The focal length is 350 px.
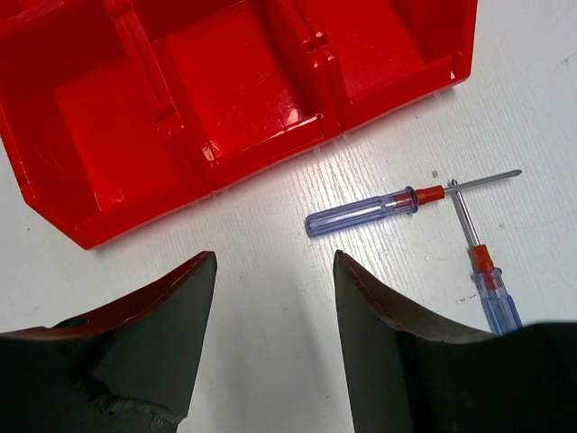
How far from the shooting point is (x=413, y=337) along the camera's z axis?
0.063 metres

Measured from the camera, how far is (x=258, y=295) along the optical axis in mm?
315

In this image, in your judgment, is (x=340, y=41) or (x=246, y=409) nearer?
(x=246, y=409)

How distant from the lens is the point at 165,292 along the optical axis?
0.097 meters

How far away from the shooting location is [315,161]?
32.5 cm

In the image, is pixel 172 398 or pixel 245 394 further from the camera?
pixel 245 394

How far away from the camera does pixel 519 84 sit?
0.320 m

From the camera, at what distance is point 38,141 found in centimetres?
28.5

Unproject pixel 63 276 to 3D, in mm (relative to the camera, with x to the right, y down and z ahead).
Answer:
(-211, 51, 327)

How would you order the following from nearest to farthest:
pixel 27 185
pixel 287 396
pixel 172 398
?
pixel 172 398 < pixel 27 185 < pixel 287 396

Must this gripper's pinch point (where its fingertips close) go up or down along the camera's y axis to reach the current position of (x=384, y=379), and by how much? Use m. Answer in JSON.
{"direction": "down", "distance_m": 0.017}

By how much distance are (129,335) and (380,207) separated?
260 millimetres

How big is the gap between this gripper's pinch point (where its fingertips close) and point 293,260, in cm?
16.8

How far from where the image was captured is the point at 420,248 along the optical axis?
311 millimetres

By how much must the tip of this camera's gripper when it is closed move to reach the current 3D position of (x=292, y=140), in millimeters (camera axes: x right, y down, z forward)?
(9, -83, 140)

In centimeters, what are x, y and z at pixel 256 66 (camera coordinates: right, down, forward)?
(-3.0, -14.7, 33.2)

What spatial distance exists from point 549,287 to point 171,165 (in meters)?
0.351

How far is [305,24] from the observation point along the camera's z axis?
25.4 centimetres

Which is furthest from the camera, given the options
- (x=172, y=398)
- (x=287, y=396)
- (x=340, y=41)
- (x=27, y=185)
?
(x=340, y=41)

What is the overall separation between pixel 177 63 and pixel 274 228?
185 millimetres

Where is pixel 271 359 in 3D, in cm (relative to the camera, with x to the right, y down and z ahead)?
(-1.5, 12.0, 30.8)

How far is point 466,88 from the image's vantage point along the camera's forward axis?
1.060 ft

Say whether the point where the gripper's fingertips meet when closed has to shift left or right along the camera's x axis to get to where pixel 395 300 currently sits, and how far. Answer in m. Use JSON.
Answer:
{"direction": "right", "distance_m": 0.035}

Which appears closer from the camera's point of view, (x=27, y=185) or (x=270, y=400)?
(x=27, y=185)

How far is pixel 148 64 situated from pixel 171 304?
0.225m

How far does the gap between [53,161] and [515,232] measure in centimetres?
40.1

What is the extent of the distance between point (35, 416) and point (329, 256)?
0.275 metres
